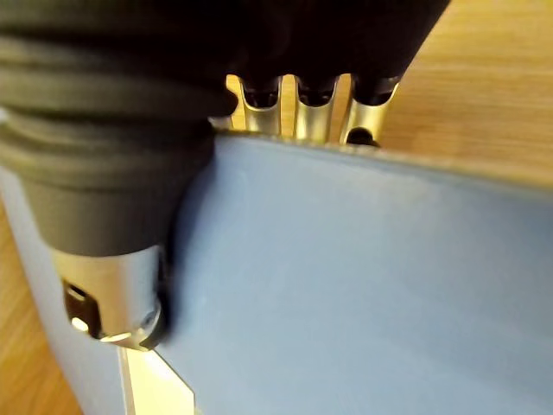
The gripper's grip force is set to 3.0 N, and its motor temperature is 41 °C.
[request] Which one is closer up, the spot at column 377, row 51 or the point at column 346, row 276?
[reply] the point at column 346, row 276
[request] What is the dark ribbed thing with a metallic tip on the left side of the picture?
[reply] A robotic gripper's thumb
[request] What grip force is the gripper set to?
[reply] The gripper's grip force is set to 3.0 N.
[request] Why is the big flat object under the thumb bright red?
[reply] It isn't red; the big flat object under the thumb is blue.
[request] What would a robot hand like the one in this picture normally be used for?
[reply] It is normally used for grasping and holding objects.
